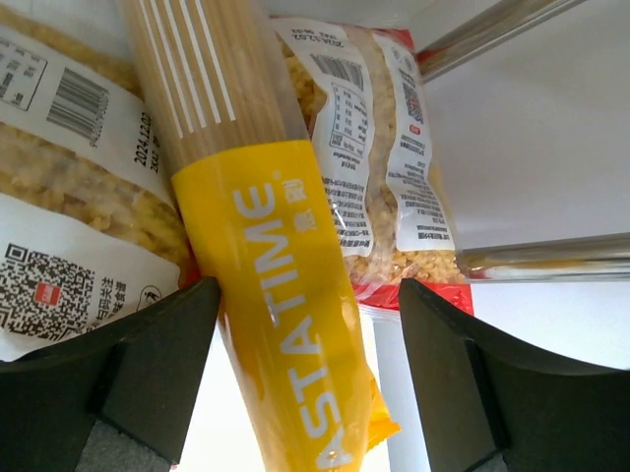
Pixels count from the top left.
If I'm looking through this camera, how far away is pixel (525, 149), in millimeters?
The camera is 270 millimeters from pixel (525, 149).
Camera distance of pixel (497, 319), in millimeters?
Around 323 millimeters.
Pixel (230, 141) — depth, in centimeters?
That's 13.2 centimeters.
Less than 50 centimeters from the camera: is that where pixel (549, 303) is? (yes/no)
yes
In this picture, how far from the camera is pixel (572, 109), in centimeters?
Somewhere near 24.6 centimeters.
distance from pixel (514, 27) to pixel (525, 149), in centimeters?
Around 8.1 centimeters, point to point.
